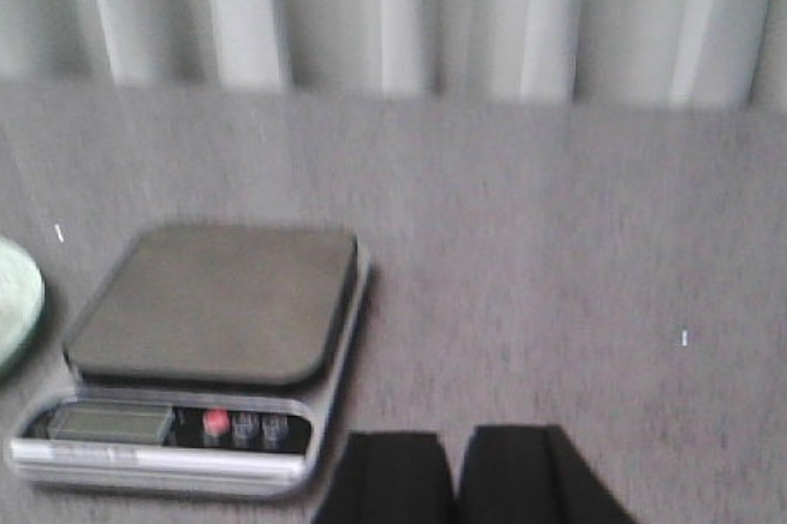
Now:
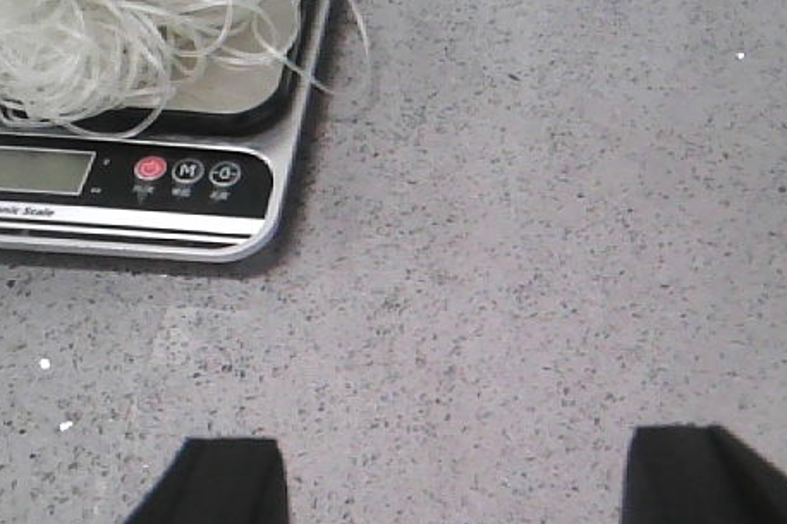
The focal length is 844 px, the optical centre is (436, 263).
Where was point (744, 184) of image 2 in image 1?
[693, 439]
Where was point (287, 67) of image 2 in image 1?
[326, 345]
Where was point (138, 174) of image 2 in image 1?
[205, 422]
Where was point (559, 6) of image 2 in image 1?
[539, 301]
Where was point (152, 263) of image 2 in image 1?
[208, 499]
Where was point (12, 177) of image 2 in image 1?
[106, 427]
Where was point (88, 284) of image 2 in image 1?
[155, 515]
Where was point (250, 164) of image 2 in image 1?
[294, 414]
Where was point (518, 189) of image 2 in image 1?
hidden
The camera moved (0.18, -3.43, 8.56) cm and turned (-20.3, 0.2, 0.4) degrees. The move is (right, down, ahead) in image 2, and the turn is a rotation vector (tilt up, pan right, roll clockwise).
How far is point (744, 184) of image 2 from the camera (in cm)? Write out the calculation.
Match in image 1: (693, 439)
Lens distortion: small
Corrected for the turn = (693, 439) rotated by (20.3, -0.2, -0.4) degrees = (687, 135)
Shift in x = 687 - 744 = -57 px
Pixels from centre = 687 - 436 = 251 px
Depth = (focal length × move right - pixels from centre × move ahead) / shift = (844 × 0.18 - 251 × 8.56) / (-57) = (151.92 - 2148.56) / (-57) = -1996.64 / (-57) = 35.0 cm
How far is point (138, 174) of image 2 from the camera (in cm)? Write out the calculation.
Match in image 1: (205, 422)
Lens distortion: small
Corrected for the turn = (205, 422) rotated by (20.3, -0.2, -0.4) degrees = (203, 121)
Shift in x = 203 - 138 = 65 px
Pixels from centre = 203 - 436 = -233 px
Depth = (focal length × move right - pixels from centre × move ahead) / shift = (844 × 0.18 - (-233) × 8.56) / 65 = (151.92 - (-1994.48)) / 65 = 2146.4 / 65 = 33.0 cm
